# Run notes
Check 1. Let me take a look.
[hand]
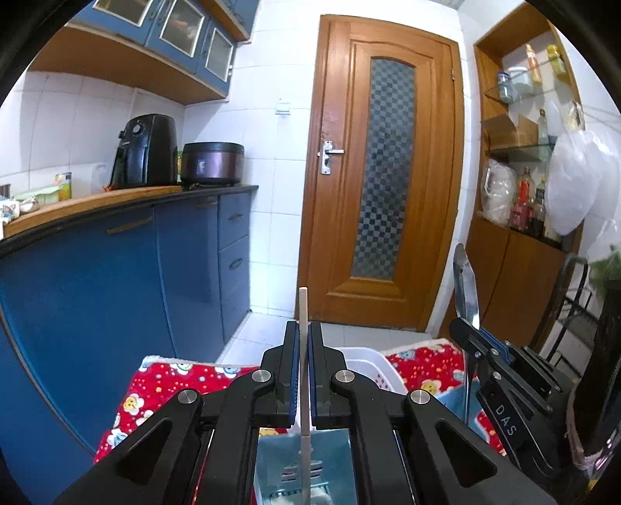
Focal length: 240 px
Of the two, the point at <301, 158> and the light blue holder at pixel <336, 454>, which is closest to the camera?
the light blue holder at pixel <336, 454>
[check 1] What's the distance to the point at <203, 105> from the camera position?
1104 mm
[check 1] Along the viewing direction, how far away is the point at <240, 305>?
1319 mm
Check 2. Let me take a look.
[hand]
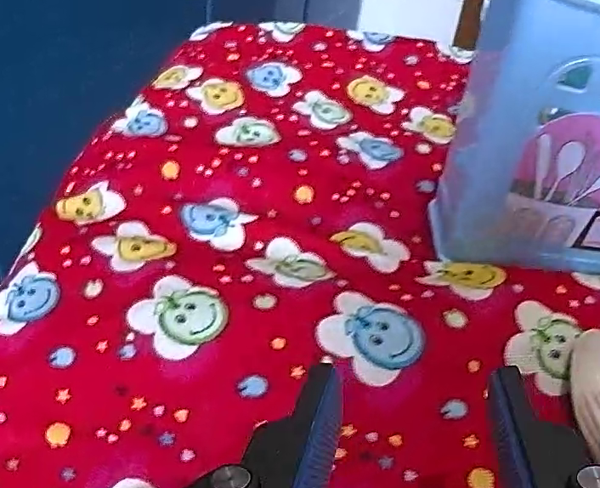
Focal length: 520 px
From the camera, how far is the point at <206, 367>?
184 mm
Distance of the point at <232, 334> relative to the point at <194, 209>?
87 mm
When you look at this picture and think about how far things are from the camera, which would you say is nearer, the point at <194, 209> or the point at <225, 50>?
the point at <194, 209>
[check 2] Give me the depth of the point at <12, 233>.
543 mm
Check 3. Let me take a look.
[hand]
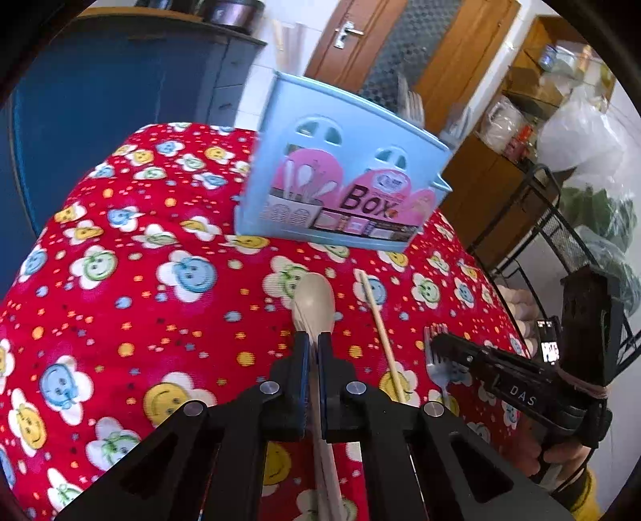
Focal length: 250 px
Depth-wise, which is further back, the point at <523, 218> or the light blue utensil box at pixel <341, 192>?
the point at <523, 218>
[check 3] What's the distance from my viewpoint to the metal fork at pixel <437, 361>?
188 mm
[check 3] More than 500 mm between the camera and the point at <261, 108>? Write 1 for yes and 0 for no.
1
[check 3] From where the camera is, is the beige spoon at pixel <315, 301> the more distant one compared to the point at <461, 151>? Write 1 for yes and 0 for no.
0
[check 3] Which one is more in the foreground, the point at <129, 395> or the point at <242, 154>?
the point at <129, 395>
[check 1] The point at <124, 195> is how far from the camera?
390 mm
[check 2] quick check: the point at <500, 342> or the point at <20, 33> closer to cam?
the point at <500, 342>
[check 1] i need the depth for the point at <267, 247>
1364 mm
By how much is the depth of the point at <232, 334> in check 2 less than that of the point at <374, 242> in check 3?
48 mm
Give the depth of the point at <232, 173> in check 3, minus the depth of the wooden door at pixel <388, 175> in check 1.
-870 mm
